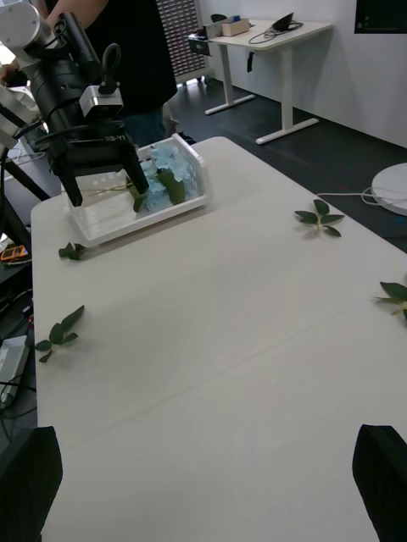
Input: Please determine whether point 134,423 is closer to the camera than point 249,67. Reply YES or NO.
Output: YES
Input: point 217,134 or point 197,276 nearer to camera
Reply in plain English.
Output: Point 197,276, it seems.
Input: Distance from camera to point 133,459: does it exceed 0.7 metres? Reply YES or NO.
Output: NO
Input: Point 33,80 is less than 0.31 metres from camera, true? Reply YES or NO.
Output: NO
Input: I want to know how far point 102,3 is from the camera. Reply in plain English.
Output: The camera is 1.057 metres from point 102,3.
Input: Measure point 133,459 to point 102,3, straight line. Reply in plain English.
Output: I get 1.291 metres.
